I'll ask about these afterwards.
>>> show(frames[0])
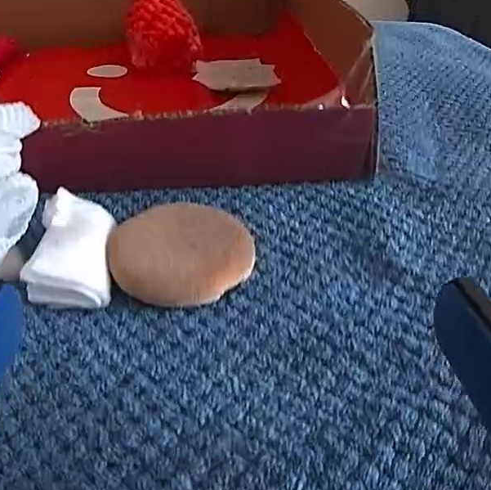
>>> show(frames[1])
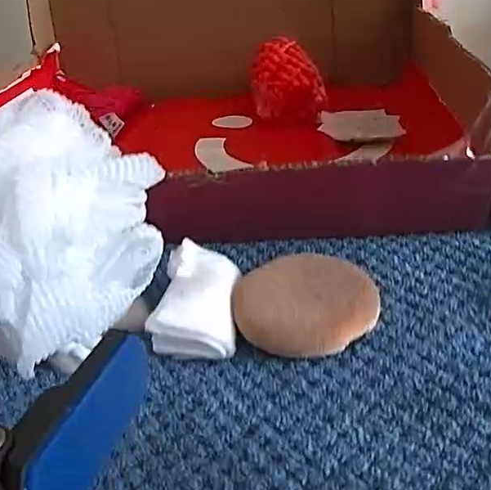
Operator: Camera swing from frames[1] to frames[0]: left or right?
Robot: right
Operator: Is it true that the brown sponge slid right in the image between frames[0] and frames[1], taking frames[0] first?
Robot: yes
